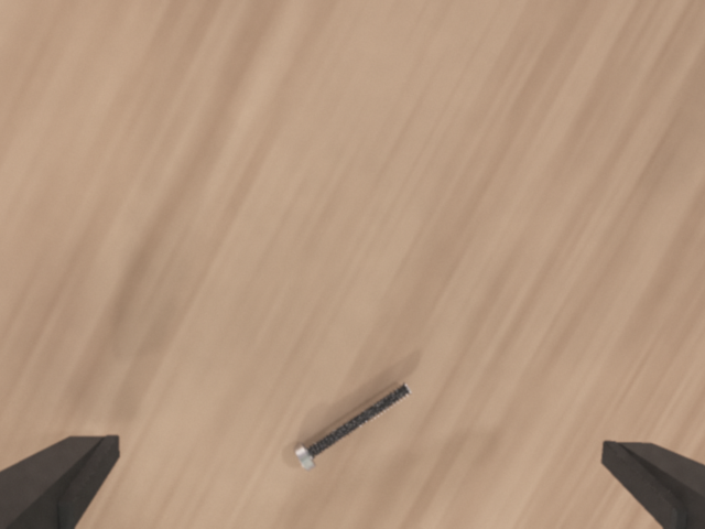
Question: Between the bolt seen at (347, 428) and the spot at (348, 132), what's the distance (centimeters)? Tell me briefly.
Answer: Looks like 5.8 cm.

Question: 9 cm — is the bolt seen at (347, 428) closer than that to the camera?
Answer: no

Question: The spot at (24, 123) closer than the spot at (378, 279)?
Answer: yes

